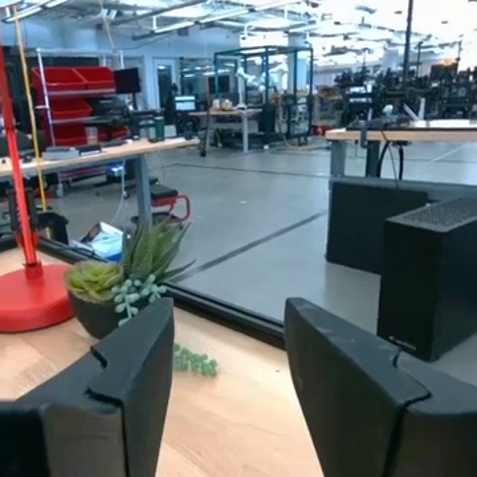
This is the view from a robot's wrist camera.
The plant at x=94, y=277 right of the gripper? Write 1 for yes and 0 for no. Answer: 0
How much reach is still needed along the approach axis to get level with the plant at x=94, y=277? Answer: 30.0 centimeters.
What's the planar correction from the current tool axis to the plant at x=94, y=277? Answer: Left by 10.5 centimeters, then down by 13.3 centimeters.
